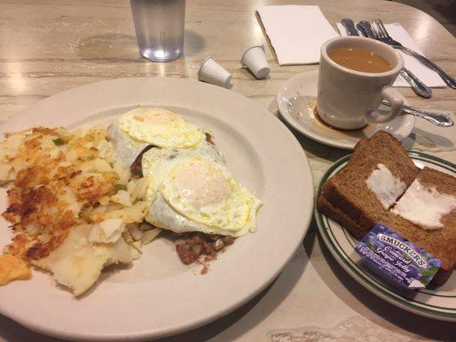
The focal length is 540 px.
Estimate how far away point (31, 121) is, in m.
0.485
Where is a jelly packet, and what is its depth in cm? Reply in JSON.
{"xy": [398, 258], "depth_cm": 38.5}
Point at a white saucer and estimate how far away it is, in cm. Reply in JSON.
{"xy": [319, 132], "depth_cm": 53.0}
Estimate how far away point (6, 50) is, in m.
0.631
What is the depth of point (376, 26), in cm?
71.2
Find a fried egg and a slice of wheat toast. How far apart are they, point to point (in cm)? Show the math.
Fried egg: pixel (197, 192), depth ~ 43.4 cm
Slice of wheat toast: pixel (357, 176), depth ~ 44.9 cm
Difference across the image ~ 13.3 cm
Depth difference = 44.9 - 43.4 = 1.5 cm
Straight-line distance = sqrt(difference across the image**2 + depth difference**2) = sqrt(13.3**2 + 1.5**2) = 13.4 cm
